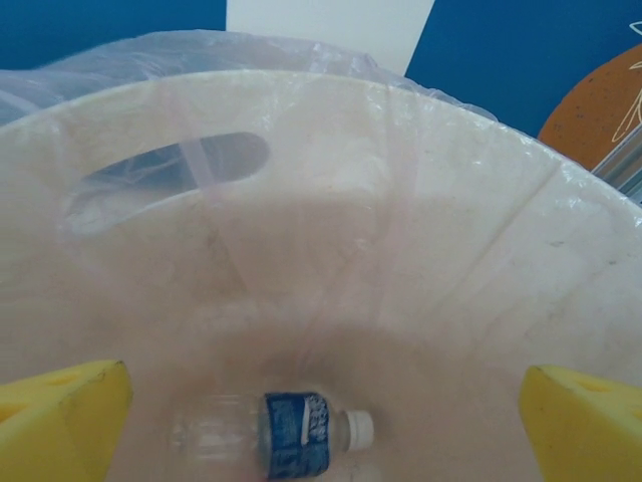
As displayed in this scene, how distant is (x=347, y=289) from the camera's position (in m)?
0.256

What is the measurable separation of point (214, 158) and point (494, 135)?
0.117m

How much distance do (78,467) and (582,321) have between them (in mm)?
192

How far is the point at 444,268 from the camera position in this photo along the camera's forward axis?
21.6 centimetres

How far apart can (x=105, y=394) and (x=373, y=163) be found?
14.1cm

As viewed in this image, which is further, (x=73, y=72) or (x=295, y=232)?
(x=295, y=232)

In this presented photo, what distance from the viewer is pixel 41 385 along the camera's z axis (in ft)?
0.254

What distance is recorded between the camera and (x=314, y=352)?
1.020 feet

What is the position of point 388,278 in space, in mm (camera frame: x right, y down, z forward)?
(42, 23, 239)

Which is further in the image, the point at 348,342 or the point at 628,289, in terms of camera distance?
the point at 348,342

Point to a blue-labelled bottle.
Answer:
(291, 432)

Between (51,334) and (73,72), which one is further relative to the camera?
(51,334)

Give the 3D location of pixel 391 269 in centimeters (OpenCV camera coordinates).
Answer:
(4.3, 1.7, 23.3)

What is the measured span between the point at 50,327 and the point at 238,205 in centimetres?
9.1

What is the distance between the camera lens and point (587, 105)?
331mm

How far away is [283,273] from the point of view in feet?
0.797

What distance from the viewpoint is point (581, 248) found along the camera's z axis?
0.165 meters

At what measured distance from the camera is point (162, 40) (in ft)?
0.437
